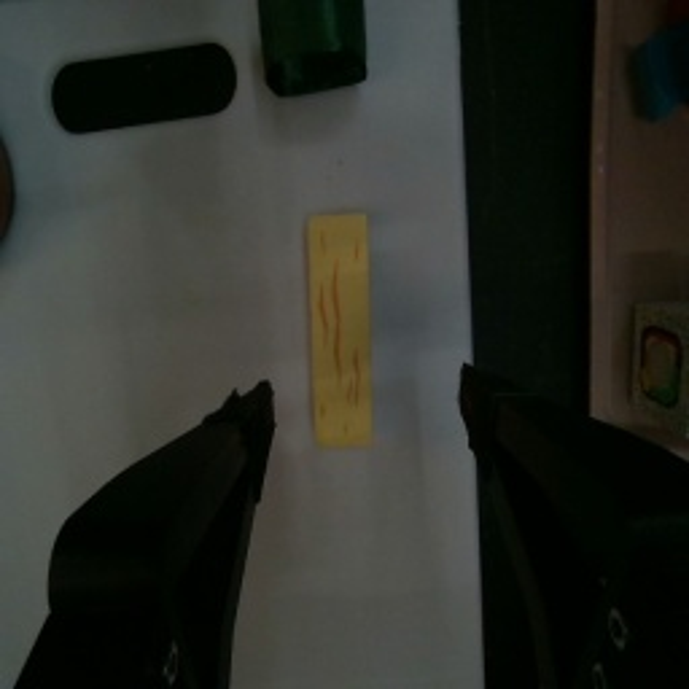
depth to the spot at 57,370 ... 20.4 cm
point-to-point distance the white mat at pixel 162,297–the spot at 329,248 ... 8.2 cm
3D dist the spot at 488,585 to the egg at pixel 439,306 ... Not in frame
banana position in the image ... No banana in this image
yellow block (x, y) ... 340,335
